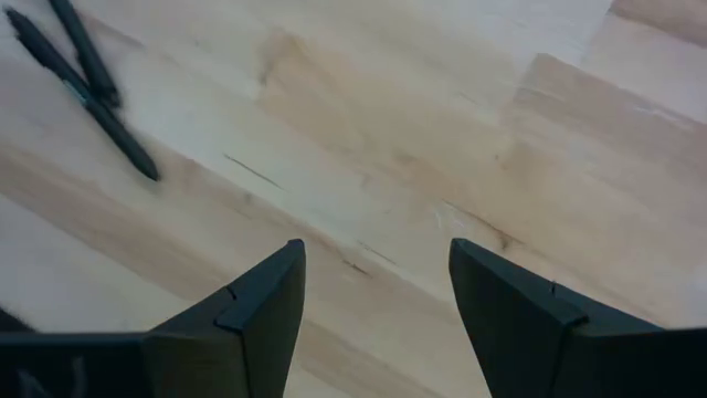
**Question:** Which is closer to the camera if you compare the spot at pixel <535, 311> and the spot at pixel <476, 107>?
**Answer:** The spot at pixel <535, 311>

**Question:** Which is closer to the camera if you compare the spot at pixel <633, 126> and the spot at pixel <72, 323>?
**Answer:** The spot at pixel <633, 126>

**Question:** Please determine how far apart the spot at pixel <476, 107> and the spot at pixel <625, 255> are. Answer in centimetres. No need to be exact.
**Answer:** 10 centimeters

